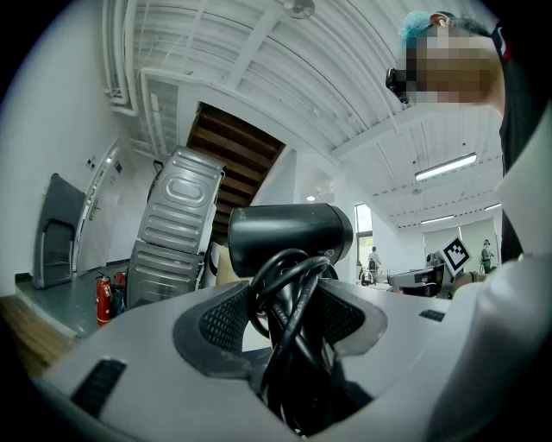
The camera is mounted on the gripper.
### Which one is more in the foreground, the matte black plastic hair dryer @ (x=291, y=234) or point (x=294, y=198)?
matte black plastic hair dryer @ (x=291, y=234)

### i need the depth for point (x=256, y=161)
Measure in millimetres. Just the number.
1849

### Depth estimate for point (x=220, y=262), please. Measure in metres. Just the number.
1.023

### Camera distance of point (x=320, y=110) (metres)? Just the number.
1.314

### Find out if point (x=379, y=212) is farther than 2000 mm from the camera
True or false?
True

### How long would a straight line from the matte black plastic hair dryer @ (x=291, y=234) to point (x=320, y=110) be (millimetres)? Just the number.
1900

